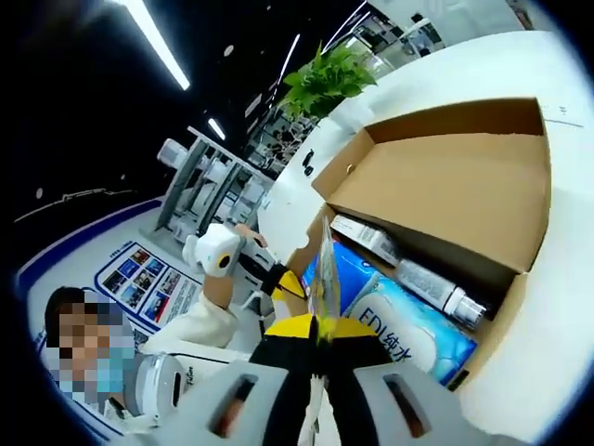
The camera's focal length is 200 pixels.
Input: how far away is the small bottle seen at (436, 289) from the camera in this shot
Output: 15.1 cm.
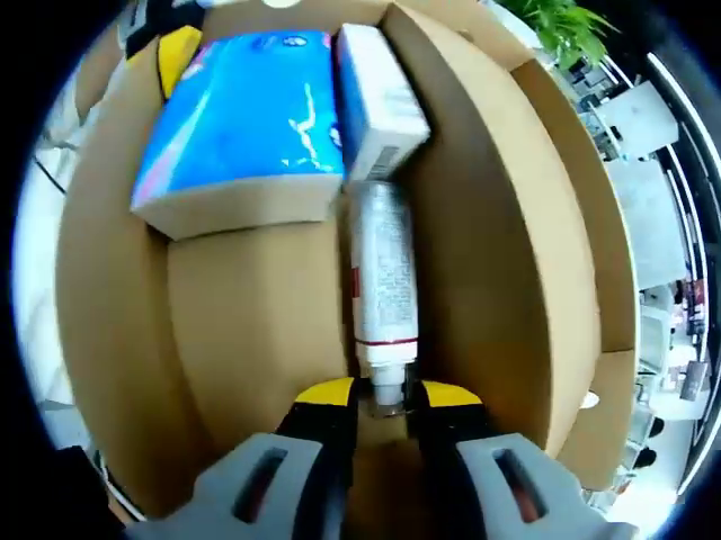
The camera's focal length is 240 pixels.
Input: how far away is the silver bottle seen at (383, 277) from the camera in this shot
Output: 10.6 cm.
